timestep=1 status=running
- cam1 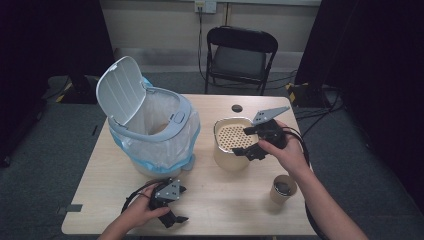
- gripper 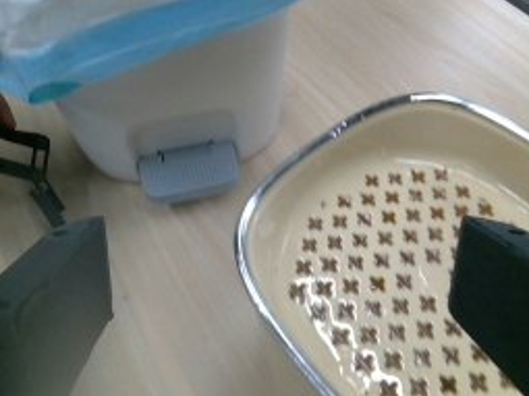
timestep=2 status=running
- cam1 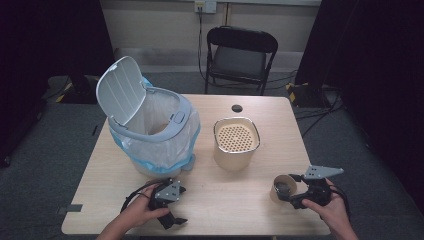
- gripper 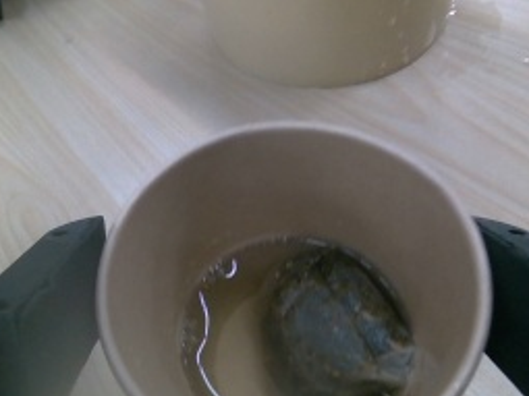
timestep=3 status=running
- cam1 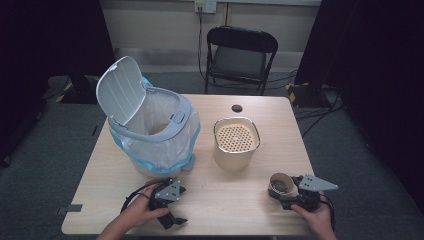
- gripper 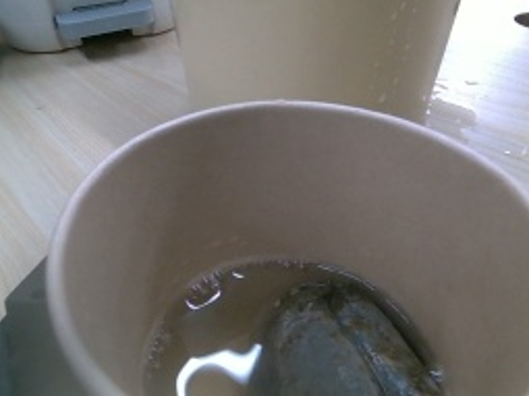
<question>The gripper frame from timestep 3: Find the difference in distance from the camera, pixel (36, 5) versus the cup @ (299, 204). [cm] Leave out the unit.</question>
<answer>19.3</answer>
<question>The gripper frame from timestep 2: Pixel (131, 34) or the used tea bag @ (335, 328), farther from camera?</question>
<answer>pixel (131, 34)</answer>
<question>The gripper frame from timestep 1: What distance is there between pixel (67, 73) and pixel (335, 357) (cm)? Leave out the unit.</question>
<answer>16.0</answer>
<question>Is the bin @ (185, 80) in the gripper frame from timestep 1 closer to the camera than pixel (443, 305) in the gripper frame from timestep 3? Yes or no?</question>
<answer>No</answer>
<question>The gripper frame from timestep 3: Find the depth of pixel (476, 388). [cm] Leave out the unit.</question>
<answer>8.3</answer>
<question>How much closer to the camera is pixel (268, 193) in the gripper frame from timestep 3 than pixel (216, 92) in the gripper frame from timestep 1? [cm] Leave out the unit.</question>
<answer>15.6</answer>
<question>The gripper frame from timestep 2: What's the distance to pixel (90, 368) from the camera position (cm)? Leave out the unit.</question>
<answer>16.0</answer>
